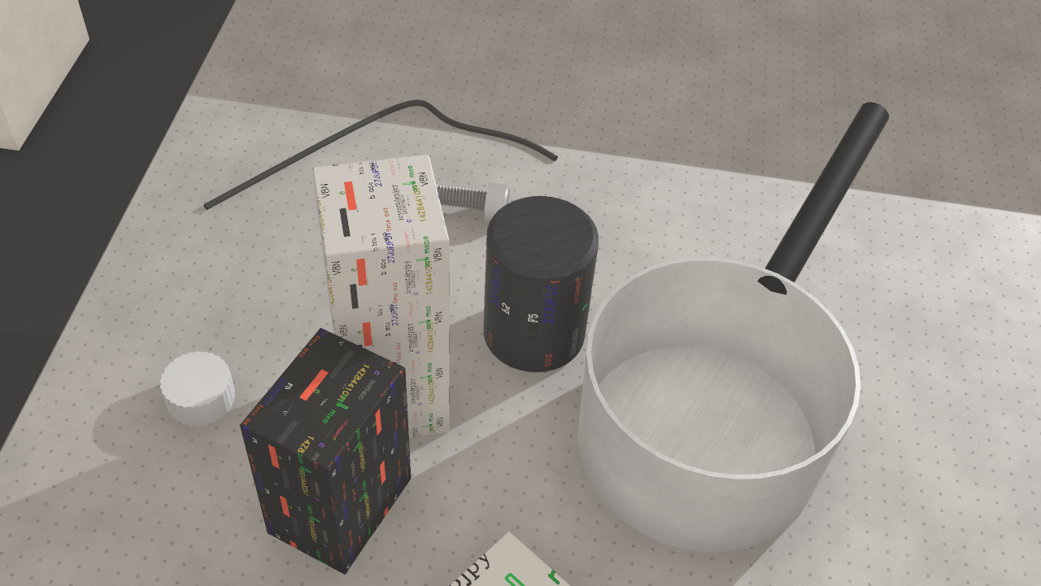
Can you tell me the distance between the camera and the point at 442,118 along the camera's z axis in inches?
38.60

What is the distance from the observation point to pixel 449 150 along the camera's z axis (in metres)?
0.96

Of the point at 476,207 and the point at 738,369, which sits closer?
the point at 738,369

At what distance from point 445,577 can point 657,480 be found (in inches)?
5.79

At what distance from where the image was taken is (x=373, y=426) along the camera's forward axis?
0.66m

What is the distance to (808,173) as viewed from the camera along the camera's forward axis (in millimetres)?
964

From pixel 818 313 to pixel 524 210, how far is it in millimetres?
204

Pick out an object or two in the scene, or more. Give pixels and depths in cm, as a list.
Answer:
- cap (198,388): 77.2 cm
- pot (723,383): 81.7 cm

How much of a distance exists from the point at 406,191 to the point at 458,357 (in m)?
0.20

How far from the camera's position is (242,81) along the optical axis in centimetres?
100.5

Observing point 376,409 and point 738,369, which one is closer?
point 376,409

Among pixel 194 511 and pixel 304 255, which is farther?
pixel 304 255

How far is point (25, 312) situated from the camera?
6.442 ft

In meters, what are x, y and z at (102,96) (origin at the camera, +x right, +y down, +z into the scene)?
(-0.839, -0.395, 2.320)

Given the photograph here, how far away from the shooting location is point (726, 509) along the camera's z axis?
692mm

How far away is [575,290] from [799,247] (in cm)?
15.5

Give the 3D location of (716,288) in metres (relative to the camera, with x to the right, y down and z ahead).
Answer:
(0.134, -0.003, 0.789)

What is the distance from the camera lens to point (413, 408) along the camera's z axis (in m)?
0.75
